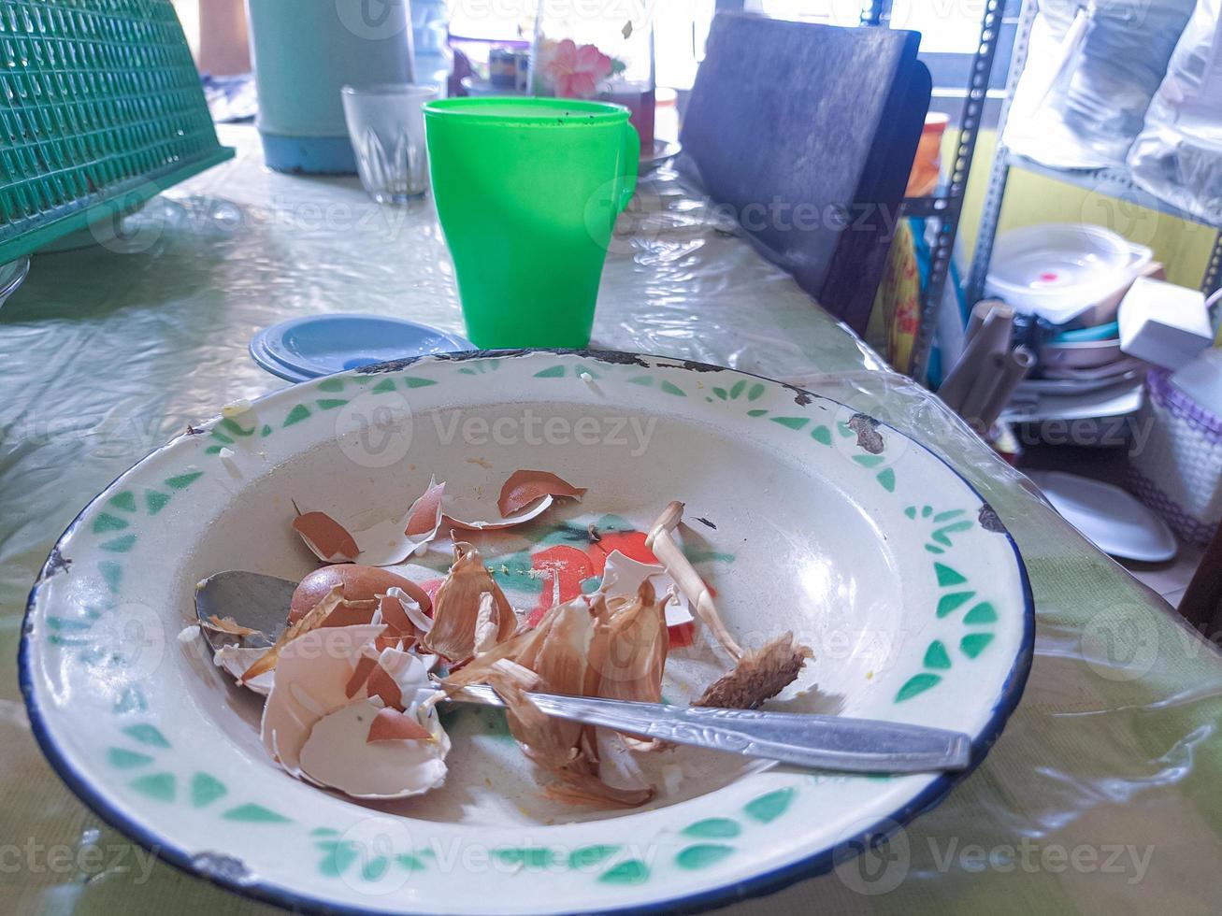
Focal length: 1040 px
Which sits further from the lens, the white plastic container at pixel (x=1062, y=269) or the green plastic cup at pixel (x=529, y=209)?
white plastic container
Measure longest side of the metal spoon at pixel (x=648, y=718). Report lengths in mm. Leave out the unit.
180
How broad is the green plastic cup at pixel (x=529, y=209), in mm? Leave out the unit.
76
